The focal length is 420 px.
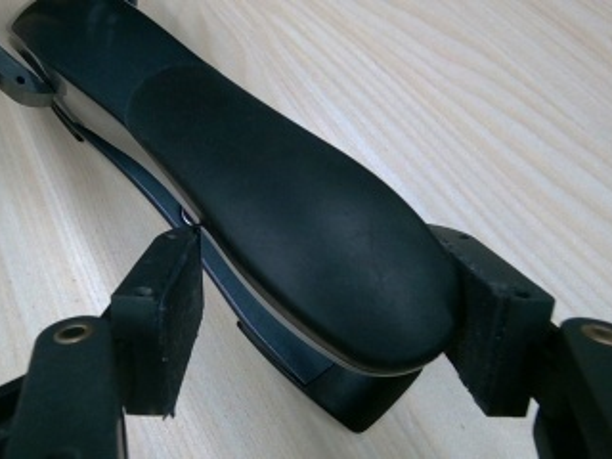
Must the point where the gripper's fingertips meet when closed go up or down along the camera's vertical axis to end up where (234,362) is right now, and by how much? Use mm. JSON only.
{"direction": "down", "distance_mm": 48}

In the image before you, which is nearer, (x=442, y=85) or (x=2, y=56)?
(x=2, y=56)

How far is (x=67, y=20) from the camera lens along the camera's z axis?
0.14 meters

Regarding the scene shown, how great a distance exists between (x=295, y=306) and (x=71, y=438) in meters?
0.04

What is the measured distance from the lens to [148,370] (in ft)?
0.22

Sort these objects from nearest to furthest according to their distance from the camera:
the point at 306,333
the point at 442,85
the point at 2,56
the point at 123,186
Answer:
1. the point at 306,333
2. the point at 2,56
3. the point at 123,186
4. the point at 442,85

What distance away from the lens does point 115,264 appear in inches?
7.27

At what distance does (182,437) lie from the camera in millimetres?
157

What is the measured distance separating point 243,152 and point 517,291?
2.16 inches

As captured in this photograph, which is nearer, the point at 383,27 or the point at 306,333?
the point at 306,333

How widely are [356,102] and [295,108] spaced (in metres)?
0.03

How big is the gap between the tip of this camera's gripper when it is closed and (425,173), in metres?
0.11

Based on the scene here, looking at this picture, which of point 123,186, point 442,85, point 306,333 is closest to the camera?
point 306,333

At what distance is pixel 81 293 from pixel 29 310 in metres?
0.02

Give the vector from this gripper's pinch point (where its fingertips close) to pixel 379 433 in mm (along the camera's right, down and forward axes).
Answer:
(28, 70, 46)

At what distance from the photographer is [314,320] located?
69 mm

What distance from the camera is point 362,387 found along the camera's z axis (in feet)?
0.52

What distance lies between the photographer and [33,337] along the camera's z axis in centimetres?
17.2

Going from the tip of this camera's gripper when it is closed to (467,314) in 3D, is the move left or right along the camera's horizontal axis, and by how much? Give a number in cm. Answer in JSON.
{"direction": "right", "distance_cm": 3.0}

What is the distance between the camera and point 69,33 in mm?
140

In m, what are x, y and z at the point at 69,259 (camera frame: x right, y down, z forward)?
(-0.111, 0.014, 0.186)

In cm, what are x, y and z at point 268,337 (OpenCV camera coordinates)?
(-1.5, 4.4, 16.7)

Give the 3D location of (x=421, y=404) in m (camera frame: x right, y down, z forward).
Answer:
(0.044, 0.067, 0.162)

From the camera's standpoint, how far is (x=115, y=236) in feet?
0.62

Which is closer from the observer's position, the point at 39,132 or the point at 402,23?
the point at 39,132

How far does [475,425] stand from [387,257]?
0.395ft

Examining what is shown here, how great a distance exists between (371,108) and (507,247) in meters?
0.09
